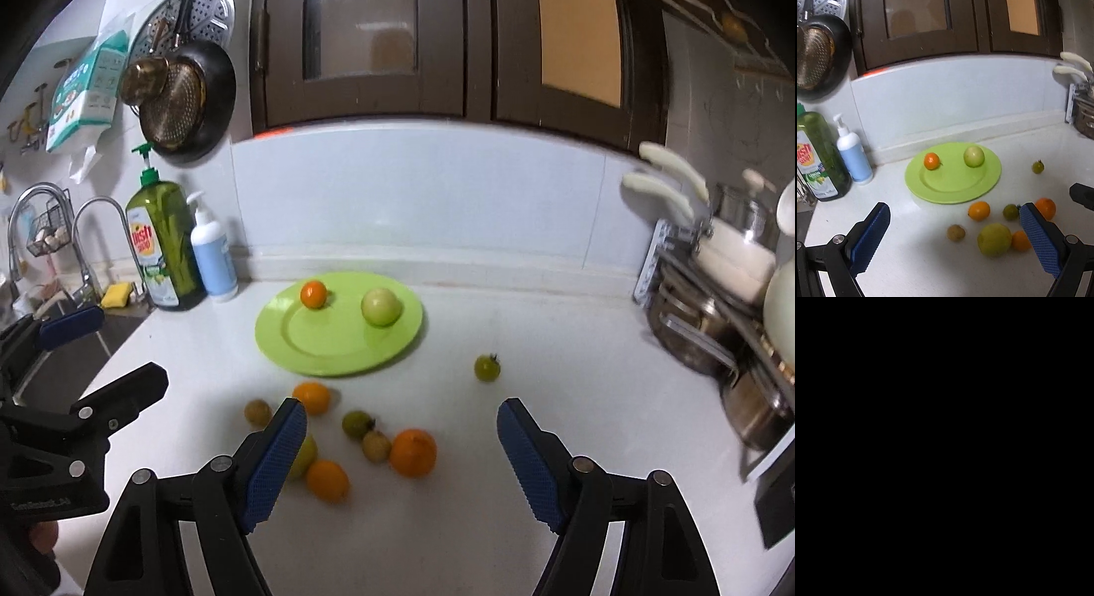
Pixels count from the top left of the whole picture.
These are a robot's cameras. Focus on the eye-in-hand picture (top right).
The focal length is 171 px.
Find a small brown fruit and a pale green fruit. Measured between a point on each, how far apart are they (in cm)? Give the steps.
Small brown fruit: pixel (956, 232), depth ≈ 24.0 cm
Pale green fruit: pixel (974, 156), depth ≈ 38.1 cm
Difference in the image plane ≈ 12.3 cm
Depth difference = 38.1 − 24.0 = 14.1 cm
Distance = √(difference in the image plane² + depth difference²) = √(12.3² + 14.1²) = 18.7 cm
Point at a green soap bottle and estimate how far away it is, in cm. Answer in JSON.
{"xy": [815, 157], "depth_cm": 27.6}
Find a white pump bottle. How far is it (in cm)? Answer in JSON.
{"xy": [853, 157], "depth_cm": 34.0}
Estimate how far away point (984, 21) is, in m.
0.394
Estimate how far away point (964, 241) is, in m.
0.248
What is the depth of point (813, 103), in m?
0.318
